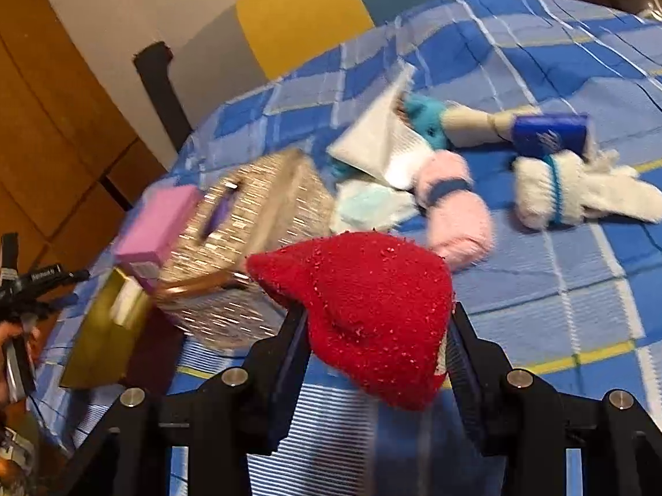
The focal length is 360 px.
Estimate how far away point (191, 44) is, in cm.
106.5
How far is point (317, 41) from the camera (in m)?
0.976
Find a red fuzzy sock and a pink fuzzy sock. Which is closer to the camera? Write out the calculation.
Red fuzzy sock: at (376, 296), depth ≈ 9.8 cm
Pink fuzzy sock: at (459, 231), depth ≈ 25.2 cm
Comparison: 9.8 < 25.2
Closer to the camera: red fuzzy sock
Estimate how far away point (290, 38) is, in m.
0.984
